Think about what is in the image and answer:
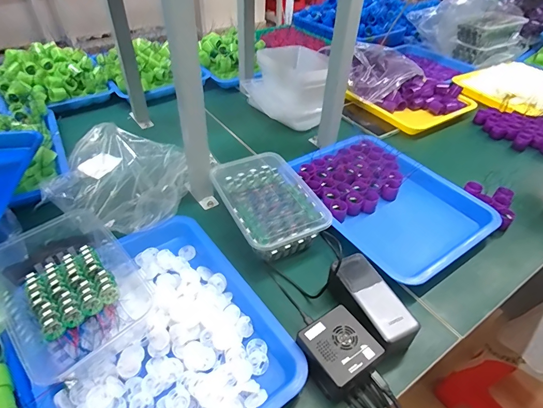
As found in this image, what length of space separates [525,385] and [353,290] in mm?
1076

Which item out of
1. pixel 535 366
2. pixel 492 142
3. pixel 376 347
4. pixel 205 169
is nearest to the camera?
pixel 376 347

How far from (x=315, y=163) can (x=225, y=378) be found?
0.420 metres

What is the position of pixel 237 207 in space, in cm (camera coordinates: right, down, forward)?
(-5.4, 0.5, 56.6)

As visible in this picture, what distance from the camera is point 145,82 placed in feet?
2.982

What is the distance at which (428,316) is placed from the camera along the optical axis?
493 millimetres

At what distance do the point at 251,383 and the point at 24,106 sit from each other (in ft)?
2.613

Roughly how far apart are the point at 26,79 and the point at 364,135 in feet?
2.640

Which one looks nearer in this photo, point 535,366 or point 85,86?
point 535,366

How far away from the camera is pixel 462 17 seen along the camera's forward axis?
3.857 feet

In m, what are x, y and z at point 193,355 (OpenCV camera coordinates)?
(-0.095, 0.184, 0.431)

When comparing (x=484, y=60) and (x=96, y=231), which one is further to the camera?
(x=484, y=60)

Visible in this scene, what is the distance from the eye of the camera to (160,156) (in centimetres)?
73.9

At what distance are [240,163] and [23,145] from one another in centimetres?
37.8

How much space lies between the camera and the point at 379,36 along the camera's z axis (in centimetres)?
118.1

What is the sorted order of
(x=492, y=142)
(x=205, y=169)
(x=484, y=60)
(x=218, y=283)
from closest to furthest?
(x=218, y=283), (x=205, y=169), (x=492, y=142), (x=484, y=60)

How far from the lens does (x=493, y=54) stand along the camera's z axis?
115.3 cm

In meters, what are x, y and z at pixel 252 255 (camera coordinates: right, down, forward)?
(-0.031, 0.081, 0.563)

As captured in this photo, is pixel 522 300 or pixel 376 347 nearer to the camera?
pixel 376 347

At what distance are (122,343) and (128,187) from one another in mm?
326

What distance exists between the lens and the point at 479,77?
105.3 centimetres

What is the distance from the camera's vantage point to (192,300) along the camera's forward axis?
1.565 feet

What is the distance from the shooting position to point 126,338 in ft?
1.411
